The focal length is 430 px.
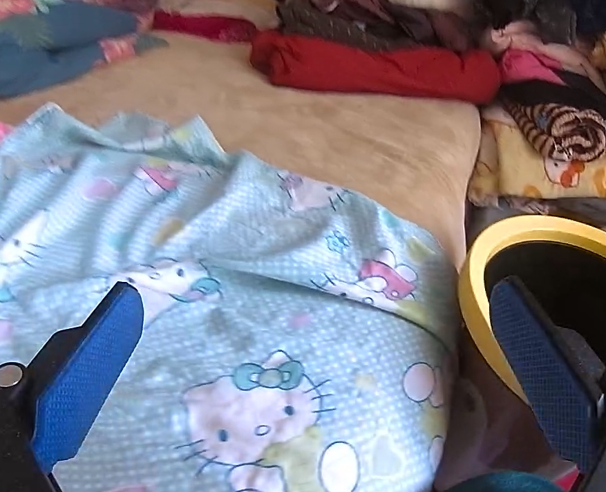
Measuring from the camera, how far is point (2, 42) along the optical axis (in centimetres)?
62.3

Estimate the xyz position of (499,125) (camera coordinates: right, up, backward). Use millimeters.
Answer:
(432, 250, -831)

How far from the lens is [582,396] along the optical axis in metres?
0.067

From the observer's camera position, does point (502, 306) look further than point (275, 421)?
No

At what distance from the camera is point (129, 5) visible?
102.5cm

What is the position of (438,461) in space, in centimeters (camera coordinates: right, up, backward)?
(9.5, -16.1, -27.1)

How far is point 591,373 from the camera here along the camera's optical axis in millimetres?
70

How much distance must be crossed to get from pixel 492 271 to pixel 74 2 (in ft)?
3.259

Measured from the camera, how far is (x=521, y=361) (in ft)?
0.307

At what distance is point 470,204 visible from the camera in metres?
0.893

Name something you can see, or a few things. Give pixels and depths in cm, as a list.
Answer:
- Hello Kitty blanket (173,285): 33.3 cm
- flowered quilt (7,43): 63.0 cm
- beige bed (311,119): 67.5 cm

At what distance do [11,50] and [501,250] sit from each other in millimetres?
906

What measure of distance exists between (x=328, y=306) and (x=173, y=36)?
1106mm

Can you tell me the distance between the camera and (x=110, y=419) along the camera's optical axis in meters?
0.227

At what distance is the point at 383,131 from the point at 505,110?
0.414m

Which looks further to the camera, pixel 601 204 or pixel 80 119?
pixel 601 204

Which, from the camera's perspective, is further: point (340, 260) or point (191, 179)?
point (191, 179)

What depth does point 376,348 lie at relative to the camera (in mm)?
300
